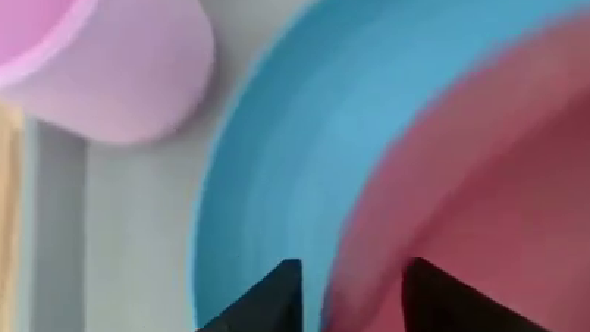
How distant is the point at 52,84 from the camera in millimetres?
161

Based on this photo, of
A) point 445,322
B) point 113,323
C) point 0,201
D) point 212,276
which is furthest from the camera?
point 0,201

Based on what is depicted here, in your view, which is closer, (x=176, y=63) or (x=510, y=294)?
(x=510, y=294)

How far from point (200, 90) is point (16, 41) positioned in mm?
78

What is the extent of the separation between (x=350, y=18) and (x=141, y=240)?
0.456ft

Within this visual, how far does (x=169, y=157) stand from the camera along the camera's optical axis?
233 millimetres

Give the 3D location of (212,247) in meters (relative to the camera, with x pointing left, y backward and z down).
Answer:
(0.033, -0.189, 0.033)

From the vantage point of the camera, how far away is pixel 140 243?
0.743 ft

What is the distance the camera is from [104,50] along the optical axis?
6.43 inches

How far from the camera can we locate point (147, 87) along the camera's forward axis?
188 mm

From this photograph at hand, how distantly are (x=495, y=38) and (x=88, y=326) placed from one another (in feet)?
0.728

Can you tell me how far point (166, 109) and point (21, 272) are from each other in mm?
106

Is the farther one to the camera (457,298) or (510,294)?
(510,294)

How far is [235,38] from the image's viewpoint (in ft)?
0.779

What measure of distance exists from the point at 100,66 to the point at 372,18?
0.367 ft

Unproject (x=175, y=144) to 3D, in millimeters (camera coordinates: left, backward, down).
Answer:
(58, -234, -10)

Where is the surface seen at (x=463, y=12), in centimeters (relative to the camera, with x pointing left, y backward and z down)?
(-7.0, -19.9, -6.4)

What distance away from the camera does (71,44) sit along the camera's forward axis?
0.153 m

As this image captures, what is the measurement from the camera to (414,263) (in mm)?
98

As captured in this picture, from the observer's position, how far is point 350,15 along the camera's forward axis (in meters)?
0.206

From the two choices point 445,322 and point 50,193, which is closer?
point 445,322

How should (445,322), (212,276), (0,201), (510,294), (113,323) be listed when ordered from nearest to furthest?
(445,322), (510,294), (212,276), (113,323), (0,201)

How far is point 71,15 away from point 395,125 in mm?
124
